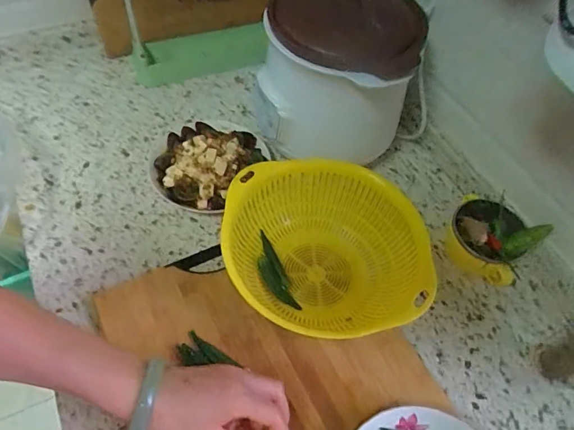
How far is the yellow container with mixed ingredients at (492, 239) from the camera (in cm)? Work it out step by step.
Opposite edges: (462, 198), (545, 238)
Physical span ≈ 11.8 cm
Apparent span = √((545 - 462)² + (238 - 198)²) = 92 px
Focal length ≈ 430 px
Depth = focal length · physical span / apparent span = 430 · 11.8 / 92 = 55.2 cm
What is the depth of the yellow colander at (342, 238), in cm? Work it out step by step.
Opposite edges: (220, 249), (431, 249)
Physical span ≈ 24.1 cm
Apparent span = 431 - 220 = 211 px
Depth = focal length · physical span / apparent span = 430 · 24.1 / 211 = 49.1 cm
